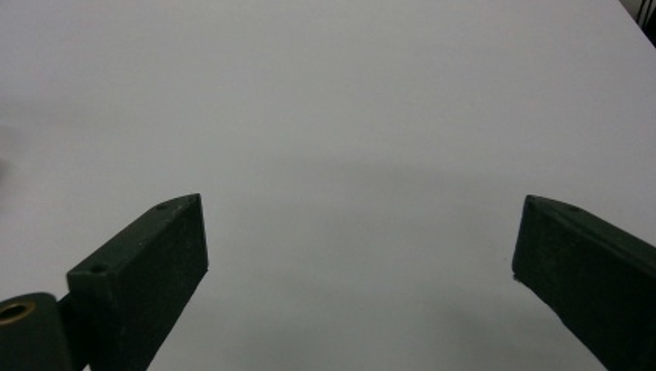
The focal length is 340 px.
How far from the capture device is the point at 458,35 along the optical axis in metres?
0.236

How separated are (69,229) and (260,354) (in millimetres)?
102

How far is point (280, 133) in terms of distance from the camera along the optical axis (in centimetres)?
17.8

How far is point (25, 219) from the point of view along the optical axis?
0.150 meters

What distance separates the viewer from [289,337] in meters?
0.112

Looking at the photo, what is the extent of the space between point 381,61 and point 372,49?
0.055ft

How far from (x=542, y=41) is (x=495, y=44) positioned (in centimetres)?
3.2

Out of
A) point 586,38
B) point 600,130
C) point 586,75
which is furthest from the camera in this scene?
point 586,38

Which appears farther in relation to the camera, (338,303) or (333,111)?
(333,111)

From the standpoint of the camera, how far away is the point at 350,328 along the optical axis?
113 mm

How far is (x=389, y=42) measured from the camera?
0.766ft

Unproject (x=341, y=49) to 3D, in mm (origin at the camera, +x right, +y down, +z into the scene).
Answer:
(9, -93, 231)

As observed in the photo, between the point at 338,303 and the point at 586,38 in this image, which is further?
the point at 586,38

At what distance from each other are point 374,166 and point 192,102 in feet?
0.382

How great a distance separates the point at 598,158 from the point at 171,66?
252mm

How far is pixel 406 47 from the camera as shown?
0.228 m

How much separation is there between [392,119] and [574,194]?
3.49 inches

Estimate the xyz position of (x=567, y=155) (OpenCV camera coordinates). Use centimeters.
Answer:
(11.2, -1.4, 15.8)

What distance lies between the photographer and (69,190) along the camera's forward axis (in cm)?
16.0

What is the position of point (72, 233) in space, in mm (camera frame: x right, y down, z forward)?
(-109, 20, 144)

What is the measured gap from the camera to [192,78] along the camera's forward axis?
0.712 feet

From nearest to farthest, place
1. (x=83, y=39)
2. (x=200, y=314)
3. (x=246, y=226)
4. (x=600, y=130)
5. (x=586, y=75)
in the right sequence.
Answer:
(x=200, y=314)
(x=246, y=226)
(x=600, y=130)
(x=586, y=75)
(x=83, y=39)
